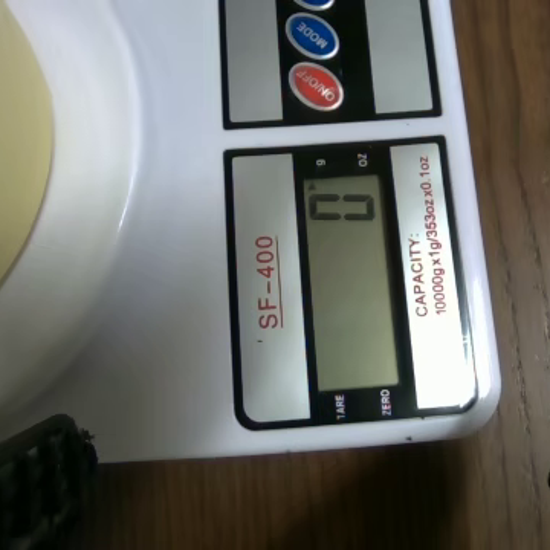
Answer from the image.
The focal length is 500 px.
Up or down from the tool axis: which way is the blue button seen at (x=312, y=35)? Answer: up
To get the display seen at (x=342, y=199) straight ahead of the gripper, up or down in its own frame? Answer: up
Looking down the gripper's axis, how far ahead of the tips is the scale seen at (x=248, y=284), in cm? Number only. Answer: 3.6
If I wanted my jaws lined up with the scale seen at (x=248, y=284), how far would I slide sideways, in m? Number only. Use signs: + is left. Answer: 0.018
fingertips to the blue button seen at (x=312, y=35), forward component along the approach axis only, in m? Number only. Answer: 0.078
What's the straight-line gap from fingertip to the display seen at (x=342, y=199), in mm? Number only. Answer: 61
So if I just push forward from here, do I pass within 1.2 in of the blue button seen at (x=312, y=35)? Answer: No.
